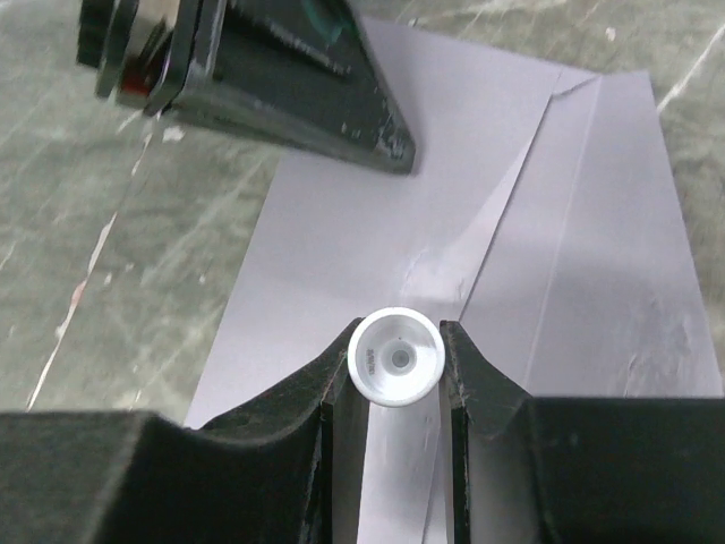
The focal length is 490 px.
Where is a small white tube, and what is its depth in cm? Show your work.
Pixel: (397, 350)
Edges: (395, 307), (395, 406)
Apparent size = 406 − 307 = 99 px
True size ≈ 2.3 cm
Depth = focal length × true size / apparent size = 490 × 2.3 / 99 = 11.4 cm
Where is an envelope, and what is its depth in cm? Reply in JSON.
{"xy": [523, 240], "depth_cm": 17.9}
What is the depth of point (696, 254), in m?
0.178
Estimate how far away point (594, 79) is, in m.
0.191
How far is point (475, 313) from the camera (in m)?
0.175
